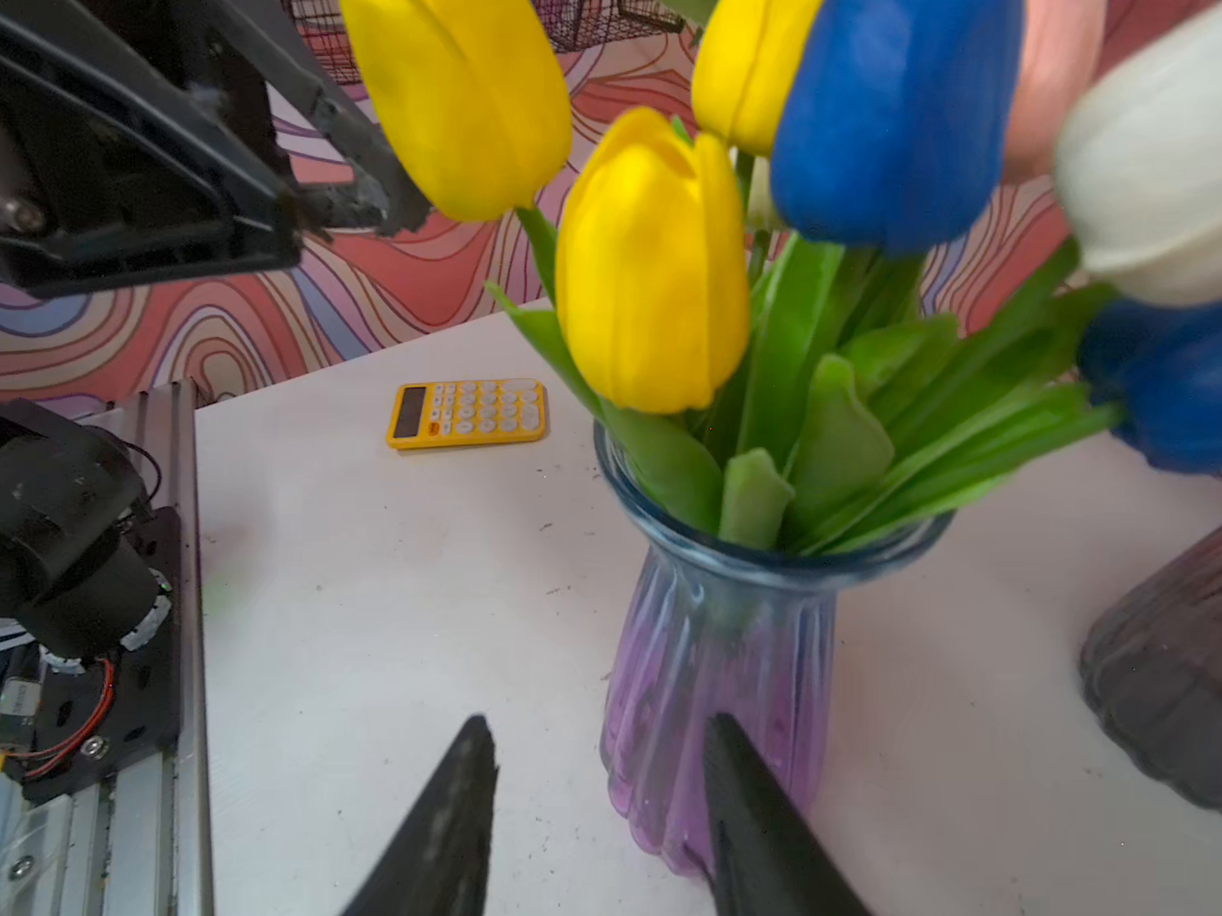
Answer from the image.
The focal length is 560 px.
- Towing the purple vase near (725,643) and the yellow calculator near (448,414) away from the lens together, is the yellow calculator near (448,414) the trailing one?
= no
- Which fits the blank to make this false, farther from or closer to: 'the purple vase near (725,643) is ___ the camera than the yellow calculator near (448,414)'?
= farther from
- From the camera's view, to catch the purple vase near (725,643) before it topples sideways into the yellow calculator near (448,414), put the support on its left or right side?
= left
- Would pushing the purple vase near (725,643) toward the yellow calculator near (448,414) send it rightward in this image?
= no
